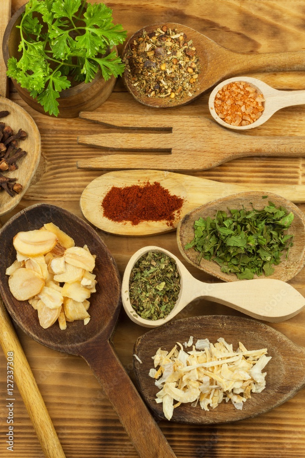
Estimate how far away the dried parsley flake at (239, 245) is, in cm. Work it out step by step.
Edge pixels: (184, 246), (288, 228)
Real size ≈ 7.1 cm
Size in pixels = √((288 - 184)² + (246 - 228)²) = 106 px
Focal length ≈ 790 px
Distance from the camera = focal length · real size / size in pixels = 790 · 7.1 / 106 = 52.9 cm
